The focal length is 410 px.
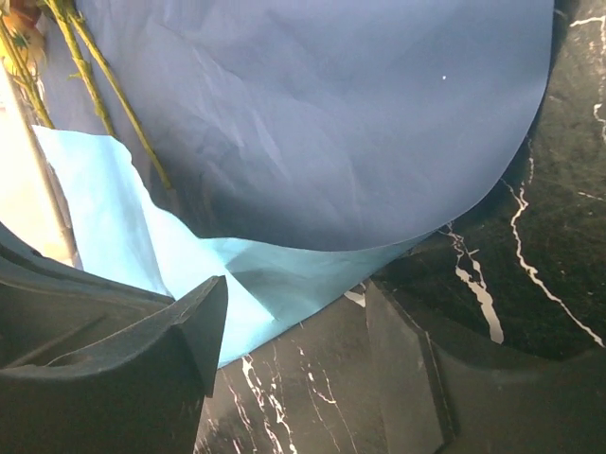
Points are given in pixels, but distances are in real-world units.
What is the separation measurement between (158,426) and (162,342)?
1.6 cm

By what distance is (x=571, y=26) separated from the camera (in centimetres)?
8.7

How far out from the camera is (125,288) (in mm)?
219

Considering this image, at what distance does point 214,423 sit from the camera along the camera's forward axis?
34.5 cm

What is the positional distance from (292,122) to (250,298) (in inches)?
3.08

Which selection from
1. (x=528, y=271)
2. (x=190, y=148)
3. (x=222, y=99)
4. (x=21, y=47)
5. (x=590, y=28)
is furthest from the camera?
(x=21, y=47)

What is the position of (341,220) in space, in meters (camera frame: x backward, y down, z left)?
(-0.157, -0.002, -0.015)

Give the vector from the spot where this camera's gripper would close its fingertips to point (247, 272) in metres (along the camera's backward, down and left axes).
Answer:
(-0.028, 0.001, 0.016)

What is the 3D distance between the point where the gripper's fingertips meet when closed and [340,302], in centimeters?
3.5

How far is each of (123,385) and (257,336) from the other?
5.57 inches

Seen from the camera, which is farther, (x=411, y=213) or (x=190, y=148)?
(x=190, y=148)

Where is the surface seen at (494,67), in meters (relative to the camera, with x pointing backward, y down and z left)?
(-0.100, -0.039, -0.047)

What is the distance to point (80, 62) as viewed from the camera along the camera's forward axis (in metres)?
0.318

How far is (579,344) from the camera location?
103 millimetres

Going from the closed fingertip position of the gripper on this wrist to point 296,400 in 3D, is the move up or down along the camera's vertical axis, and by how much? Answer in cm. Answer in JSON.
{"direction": "down", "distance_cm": 7.6}

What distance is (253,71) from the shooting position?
174 millimetres

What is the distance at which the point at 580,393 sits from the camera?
0.042 meters

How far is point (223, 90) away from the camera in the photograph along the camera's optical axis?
19.5cm

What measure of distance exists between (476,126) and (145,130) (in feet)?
0.780

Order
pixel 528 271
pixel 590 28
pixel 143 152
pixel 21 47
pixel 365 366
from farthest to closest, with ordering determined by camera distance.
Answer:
pixel 21 47 → pixel 143 152 → pixel 365 366 → pixel 528 271 → pixel 590 28

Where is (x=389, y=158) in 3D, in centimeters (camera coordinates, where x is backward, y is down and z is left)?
(-13.2, -2.2, -2.8)

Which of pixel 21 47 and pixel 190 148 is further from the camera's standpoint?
pixel 21 47

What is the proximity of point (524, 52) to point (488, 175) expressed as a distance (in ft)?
0.100

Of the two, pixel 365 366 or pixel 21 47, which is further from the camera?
pixel 21 47

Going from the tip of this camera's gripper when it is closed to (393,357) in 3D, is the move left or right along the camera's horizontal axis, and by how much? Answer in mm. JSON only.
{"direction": "right", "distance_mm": 32}

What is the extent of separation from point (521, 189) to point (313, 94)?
0.080 meters

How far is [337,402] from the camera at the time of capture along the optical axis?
7.63 inches
